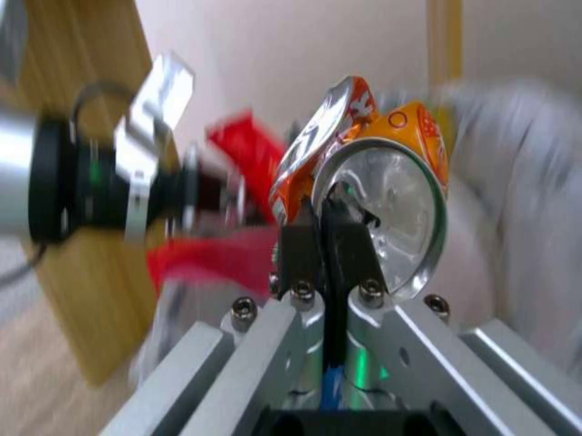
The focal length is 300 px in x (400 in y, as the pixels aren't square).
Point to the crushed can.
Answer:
[382,205]

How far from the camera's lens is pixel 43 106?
1.606 ft
